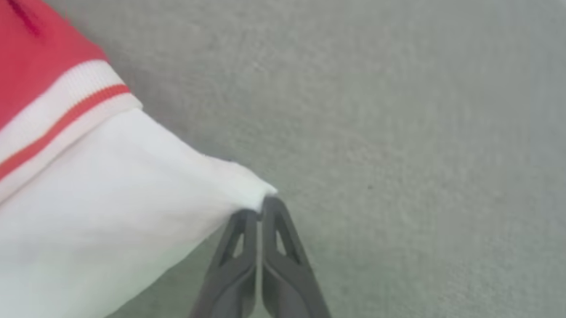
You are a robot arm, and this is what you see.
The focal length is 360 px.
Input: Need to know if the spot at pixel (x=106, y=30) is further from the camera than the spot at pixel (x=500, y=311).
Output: No.
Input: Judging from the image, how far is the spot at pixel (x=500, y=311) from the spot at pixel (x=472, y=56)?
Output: 15.9 centimeters.
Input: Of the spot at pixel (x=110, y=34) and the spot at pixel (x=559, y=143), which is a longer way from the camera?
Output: The spot at pixel (x=559, y=143).
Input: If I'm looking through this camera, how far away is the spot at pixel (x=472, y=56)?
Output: 25.1 centimeters.
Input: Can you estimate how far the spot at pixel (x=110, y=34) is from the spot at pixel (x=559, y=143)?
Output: 29.5 centimeters.
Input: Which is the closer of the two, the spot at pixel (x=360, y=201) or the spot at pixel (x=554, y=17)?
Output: The spot at pixel (x=360, y=201).
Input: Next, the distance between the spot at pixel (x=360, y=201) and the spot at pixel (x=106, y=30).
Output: 14.8 centimeters.
